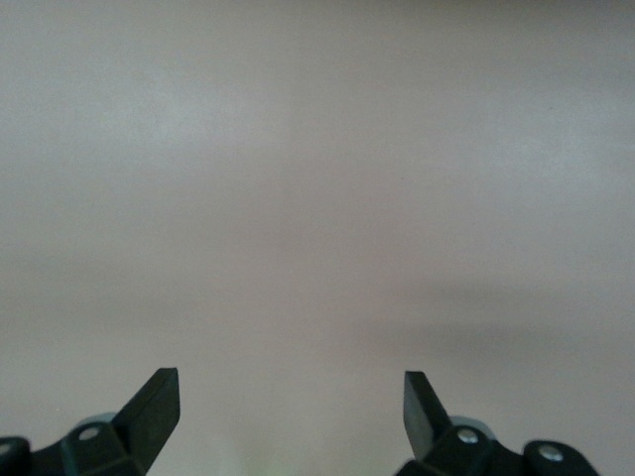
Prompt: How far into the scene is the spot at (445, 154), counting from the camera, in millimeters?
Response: 563 mm.

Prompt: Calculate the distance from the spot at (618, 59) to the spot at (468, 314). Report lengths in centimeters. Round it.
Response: 42 cm.

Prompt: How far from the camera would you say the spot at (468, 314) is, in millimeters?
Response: 595 mm.

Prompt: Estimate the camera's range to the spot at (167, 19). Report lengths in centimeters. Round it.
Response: 55 cm.

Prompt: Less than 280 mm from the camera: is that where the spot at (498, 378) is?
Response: No.

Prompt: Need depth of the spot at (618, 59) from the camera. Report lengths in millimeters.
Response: 536 mm.

